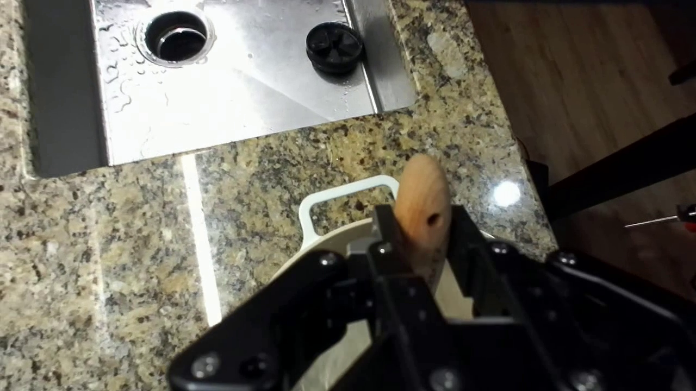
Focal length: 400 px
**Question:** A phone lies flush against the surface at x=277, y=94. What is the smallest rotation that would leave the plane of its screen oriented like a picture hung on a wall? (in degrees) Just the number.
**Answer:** 89

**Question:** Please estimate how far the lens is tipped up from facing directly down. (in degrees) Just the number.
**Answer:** 16

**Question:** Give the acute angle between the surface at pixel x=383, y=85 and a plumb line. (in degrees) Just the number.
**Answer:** 0

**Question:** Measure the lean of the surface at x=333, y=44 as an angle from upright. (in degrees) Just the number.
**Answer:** 82

